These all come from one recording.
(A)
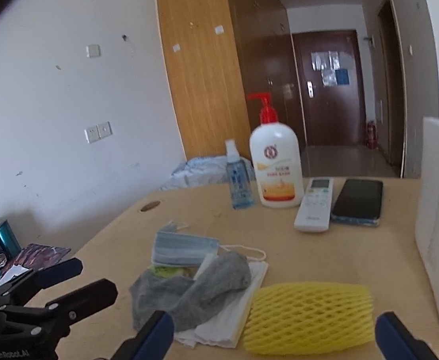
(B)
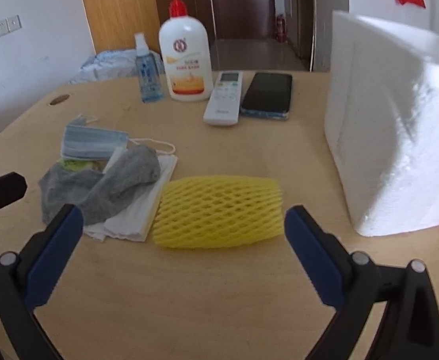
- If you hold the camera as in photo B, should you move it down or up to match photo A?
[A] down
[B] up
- B
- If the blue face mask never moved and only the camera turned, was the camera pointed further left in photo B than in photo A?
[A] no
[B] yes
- A
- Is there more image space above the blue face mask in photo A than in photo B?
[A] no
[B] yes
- B
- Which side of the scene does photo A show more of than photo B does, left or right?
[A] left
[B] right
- A
